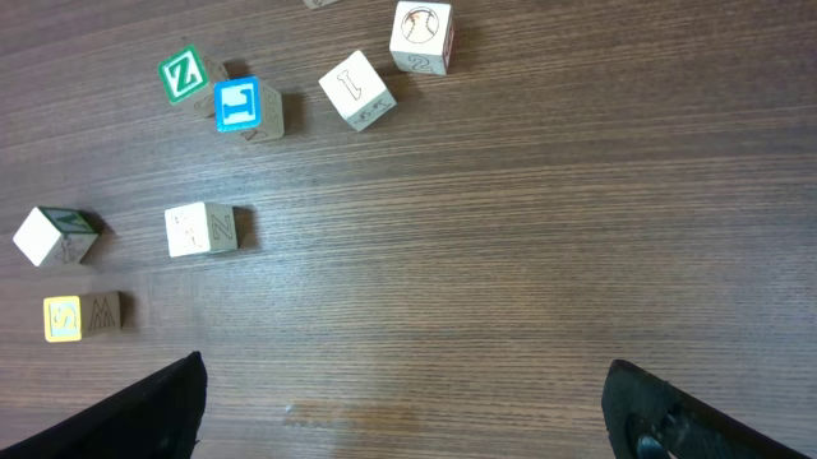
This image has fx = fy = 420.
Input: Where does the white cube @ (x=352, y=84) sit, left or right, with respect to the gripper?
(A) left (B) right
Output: (A)
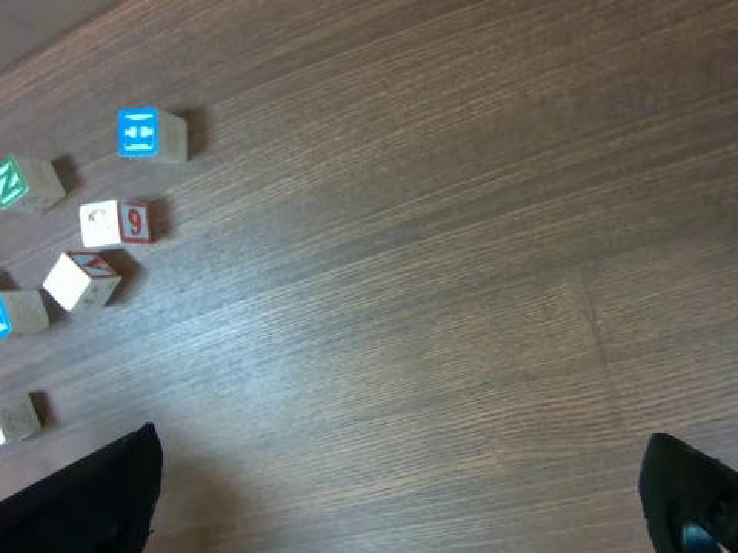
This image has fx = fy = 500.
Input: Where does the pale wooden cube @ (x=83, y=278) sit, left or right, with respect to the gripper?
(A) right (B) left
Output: (B)
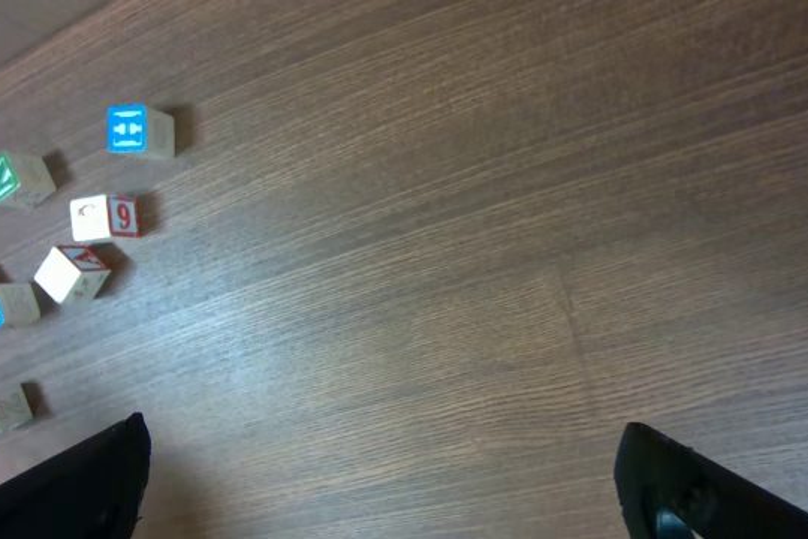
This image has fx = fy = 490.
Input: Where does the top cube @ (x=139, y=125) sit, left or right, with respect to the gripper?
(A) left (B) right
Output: (A)
